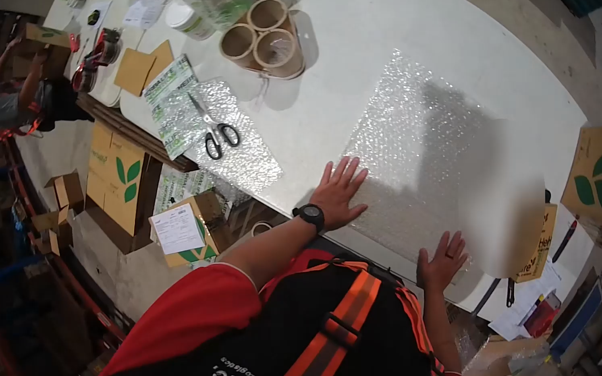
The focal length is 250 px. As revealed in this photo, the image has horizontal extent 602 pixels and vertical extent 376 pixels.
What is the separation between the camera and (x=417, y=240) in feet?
1.754

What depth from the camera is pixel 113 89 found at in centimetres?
66.9

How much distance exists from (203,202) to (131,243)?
71.2 cm

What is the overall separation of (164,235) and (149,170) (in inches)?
11.15

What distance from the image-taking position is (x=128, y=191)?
88.2 centimetres

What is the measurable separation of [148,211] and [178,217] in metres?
0.360

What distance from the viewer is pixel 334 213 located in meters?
0.519

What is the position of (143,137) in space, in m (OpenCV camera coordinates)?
(-0.526, -0.170, 0.696)

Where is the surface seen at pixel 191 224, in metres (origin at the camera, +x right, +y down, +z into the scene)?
(-0.353, 0.121, 0.744)

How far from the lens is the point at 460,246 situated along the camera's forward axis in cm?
50.6

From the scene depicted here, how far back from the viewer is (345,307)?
0.263 metres

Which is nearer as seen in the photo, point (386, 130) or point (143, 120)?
point (386, 130)

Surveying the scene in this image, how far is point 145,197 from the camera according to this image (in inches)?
36.38

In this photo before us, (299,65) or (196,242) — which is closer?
(299,65)

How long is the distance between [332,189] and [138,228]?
3.133 feet

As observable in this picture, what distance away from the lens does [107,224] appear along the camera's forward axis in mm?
1090

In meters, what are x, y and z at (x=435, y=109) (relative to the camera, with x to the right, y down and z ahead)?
(0.306, -0.176, 0.481)

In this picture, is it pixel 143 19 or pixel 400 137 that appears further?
pixel 143 19

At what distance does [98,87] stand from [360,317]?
1141mm

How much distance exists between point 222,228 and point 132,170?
482mm

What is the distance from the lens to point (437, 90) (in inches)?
18.82
